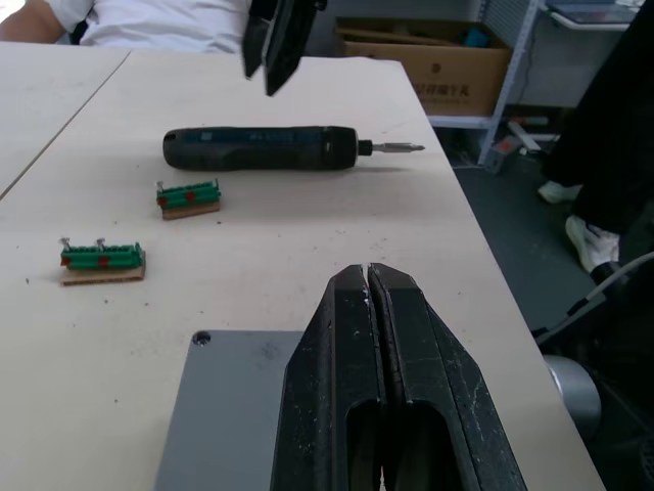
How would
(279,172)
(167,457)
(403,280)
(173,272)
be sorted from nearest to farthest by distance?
(403,280) → (167,457) → (173,272) → (279,172)

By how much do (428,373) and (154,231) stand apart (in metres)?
0.277

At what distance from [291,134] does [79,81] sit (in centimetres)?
32.2

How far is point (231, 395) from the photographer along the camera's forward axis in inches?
6.13

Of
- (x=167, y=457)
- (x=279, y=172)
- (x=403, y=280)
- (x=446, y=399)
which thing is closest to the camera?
(x=446, y=399)

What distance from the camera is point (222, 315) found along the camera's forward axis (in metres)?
0.247

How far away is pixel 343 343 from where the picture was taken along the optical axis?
65 millimetres

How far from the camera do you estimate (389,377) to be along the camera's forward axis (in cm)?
6.3

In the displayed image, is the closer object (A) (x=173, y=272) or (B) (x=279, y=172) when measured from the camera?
(A) (x=173, y=272)

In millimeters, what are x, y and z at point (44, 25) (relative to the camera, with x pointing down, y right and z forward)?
(-530, -691, 979)

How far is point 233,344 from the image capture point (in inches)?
6.73

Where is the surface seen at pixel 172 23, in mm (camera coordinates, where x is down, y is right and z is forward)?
(-502, -354, 918)

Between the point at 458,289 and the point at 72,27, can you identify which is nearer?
the point at 458,289

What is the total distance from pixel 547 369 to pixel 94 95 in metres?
0.519

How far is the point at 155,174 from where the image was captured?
1.154 feet

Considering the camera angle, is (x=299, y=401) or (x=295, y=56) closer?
(x=299, y=401)

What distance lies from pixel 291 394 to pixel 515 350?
223 millimetres

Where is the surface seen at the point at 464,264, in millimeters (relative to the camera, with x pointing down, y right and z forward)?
(16, 102, 297)

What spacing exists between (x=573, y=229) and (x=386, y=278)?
150.0cm

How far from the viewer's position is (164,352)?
225 millimetres

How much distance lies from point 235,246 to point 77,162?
18.7 cm

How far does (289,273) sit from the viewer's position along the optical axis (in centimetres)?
27.6

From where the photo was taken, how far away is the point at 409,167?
1.283 feet
